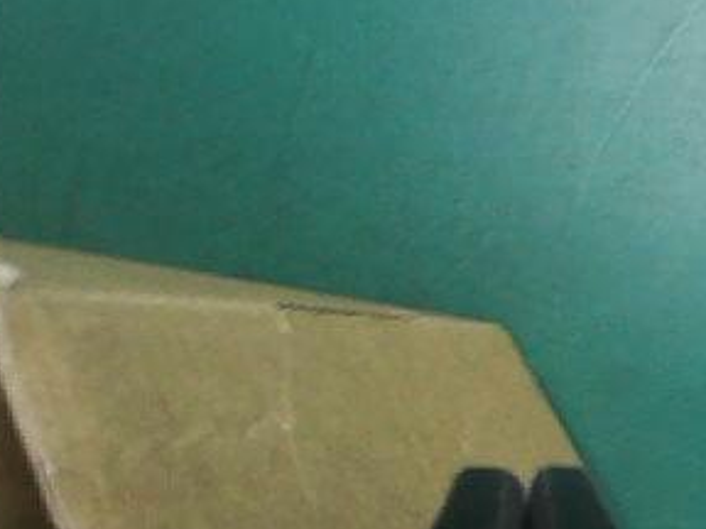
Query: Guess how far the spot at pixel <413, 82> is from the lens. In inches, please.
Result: 11.1 inches
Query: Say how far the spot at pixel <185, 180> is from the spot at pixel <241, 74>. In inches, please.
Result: 1.2 inches
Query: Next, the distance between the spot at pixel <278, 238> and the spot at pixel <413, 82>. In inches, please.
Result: 2.0 inches
